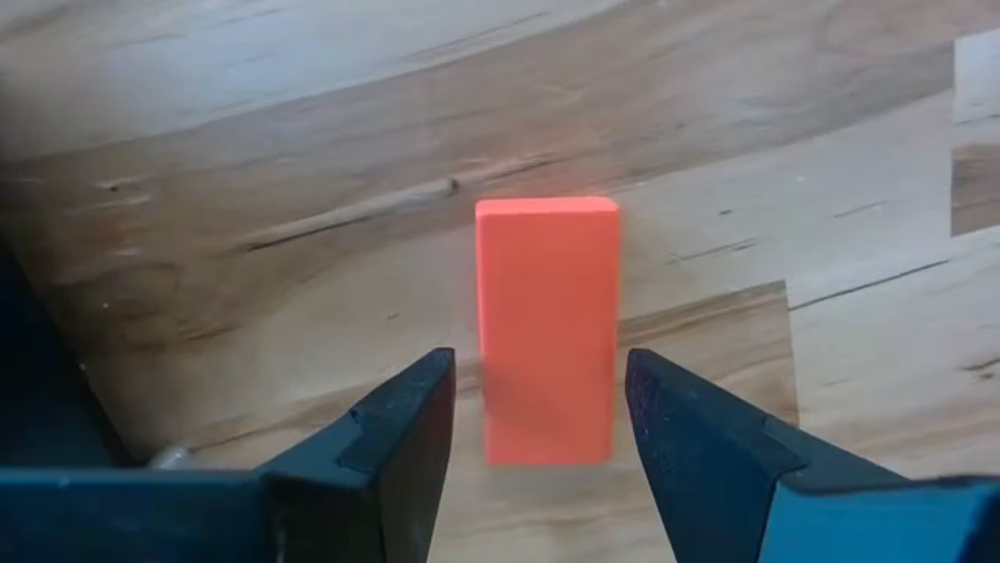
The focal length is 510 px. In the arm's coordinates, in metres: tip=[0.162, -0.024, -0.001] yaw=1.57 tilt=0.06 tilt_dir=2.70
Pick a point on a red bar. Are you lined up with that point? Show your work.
Red bar: pixel (546, 327)
Going straight down, the gripper lands at: (550, 374)
Gap right in the picture ≈ -0.001 m
Gap up in the picture ≈ 0.011 m
Picture right, in the arm's axes = (cos(yaw), sin(yaw)) = (cos(1.57), sin(1.57)) = (0.001, 1.000)
Picture up, in the arm's axes = (-sin(yaw), cos(yaw)) = (-1.000, 0.001)
Move = gap right × picture right + gap up × picture up = -0.001 × (0.001, 1.000) + 0.011 × (-1.000, 0.001) = (-0.011, -0.001) m
Goal = tip + move = (0.162, -0.024) + (-0.011, -0.001) = (0.151, -0.025) m
Length of the move = √((-0.011)² + (-0.001)²) = 0.011 m
Lined up (within 0.02 m)? 0.011 < 0.02, so yes
